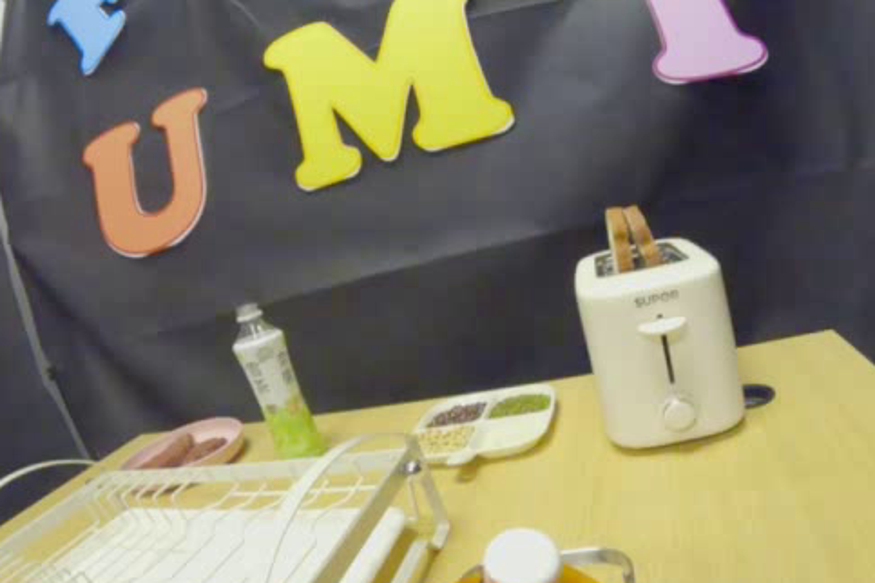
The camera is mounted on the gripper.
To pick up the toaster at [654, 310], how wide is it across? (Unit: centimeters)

My estimate is 11.7 cm.

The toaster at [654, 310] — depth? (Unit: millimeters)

It's about 444 mm away.

